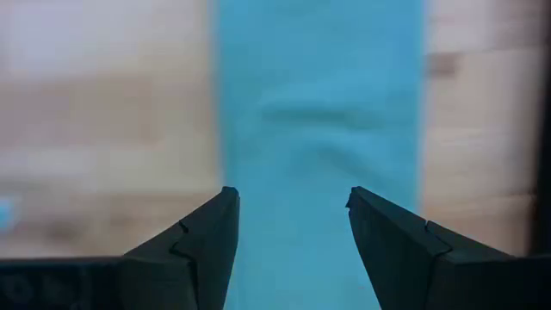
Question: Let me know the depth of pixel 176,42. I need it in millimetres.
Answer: 167 mm

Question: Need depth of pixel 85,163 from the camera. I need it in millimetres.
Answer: 180 mm

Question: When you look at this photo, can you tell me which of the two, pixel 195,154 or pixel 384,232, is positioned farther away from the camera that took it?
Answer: Pixel 195,154

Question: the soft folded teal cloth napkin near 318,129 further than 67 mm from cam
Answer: Yep

